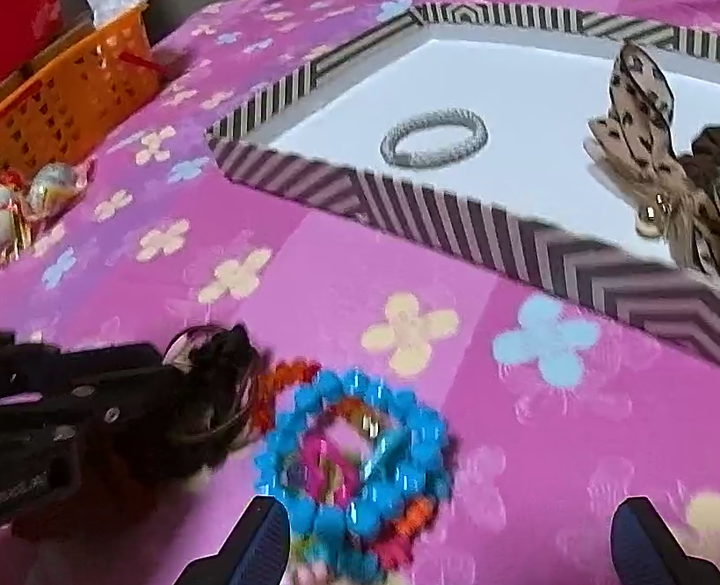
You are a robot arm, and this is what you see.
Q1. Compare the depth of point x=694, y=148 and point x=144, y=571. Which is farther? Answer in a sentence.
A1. Of point x=694, y=148 and point x=144, y=571, the one with the larger depth is point x=694, y=148.

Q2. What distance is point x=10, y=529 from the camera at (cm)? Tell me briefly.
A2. The depth of point x=10, y=529 is 20.5 centimetres.

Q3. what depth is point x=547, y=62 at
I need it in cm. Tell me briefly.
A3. Point x=547, y=62 sits 34.4 centimetres from the camera.

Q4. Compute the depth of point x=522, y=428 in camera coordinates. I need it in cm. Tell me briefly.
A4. The distance from the camera to point x=522, y=428 is 16.4 centimetres.

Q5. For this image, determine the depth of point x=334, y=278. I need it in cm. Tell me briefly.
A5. The camera sees point x=334, y=278 at a depth of 24.7 centimetres.

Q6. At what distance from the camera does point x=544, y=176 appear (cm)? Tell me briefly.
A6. The picture puts point x=544, y=176 at a depth of 25.2 centimetres.

